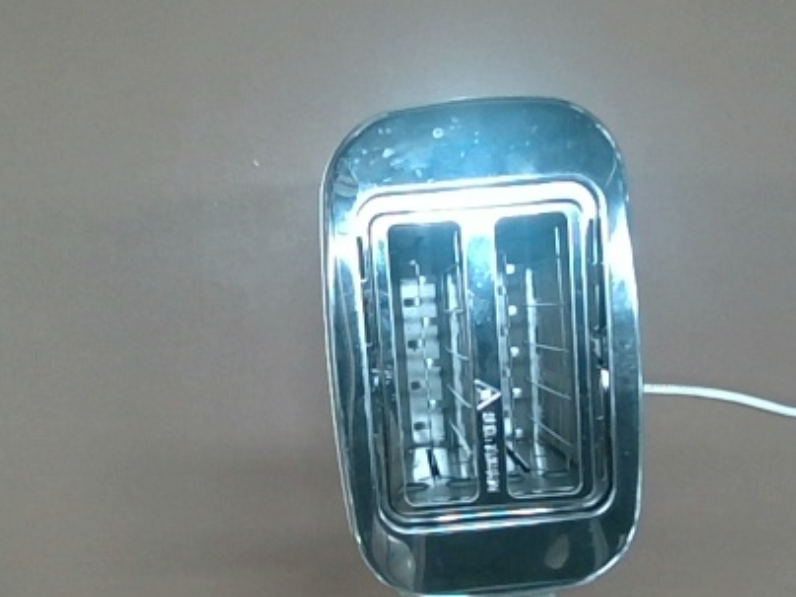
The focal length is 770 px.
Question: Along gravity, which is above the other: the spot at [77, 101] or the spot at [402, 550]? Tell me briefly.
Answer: The one that's higher is the spot at [402, 550].

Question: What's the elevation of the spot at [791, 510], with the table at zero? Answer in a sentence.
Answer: Measured up from the table, the spot at [791, 510] is at 0.0 cm.

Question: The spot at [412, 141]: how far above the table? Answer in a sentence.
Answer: Relative to the table, the height of the spot at [412, 141] is 18.2 cm.

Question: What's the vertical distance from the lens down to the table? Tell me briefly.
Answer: The lens's height over the table is 56.0 cm.

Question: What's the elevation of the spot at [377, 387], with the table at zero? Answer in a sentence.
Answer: Relative to the table, the height of the spot at [377, 387] is 18.1 cm.

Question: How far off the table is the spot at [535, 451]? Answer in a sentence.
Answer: Relative to the table, the height of the spot at [535, 451] is 11.2 cm.

